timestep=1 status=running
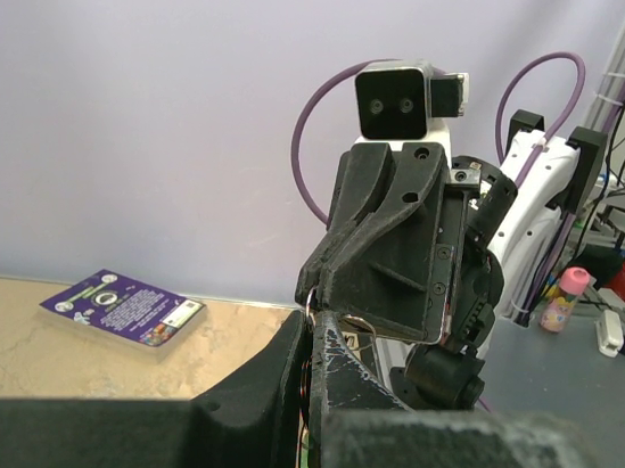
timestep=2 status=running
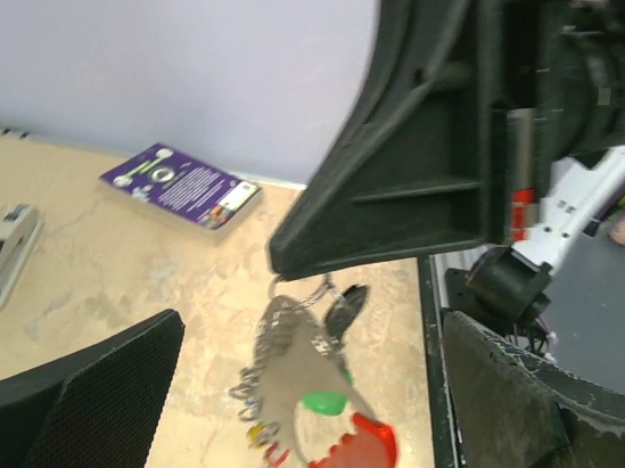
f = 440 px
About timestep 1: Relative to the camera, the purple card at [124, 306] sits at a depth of 68.0 centimeters.
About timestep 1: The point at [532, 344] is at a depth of 76.0 centimeters.
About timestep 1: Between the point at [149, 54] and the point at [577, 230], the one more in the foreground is the point at [149, 54].
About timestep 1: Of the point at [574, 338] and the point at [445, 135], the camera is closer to the point at [445, 135].
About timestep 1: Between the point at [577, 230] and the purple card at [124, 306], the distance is 84.5 centimeters.
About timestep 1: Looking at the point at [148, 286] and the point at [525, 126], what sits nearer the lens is the point at [525, 126].
